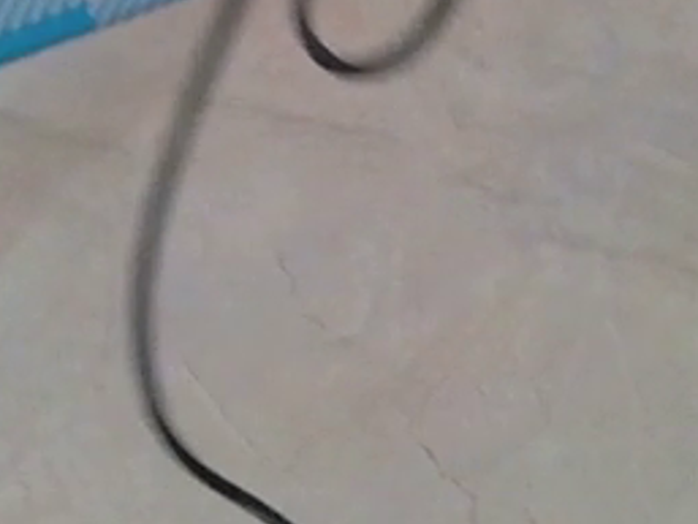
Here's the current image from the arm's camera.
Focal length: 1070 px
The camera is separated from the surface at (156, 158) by 0.486 meters.
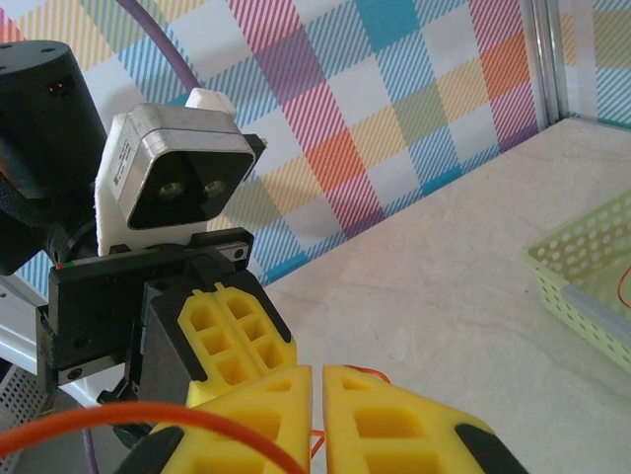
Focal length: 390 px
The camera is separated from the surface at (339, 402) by 0.070 meters.
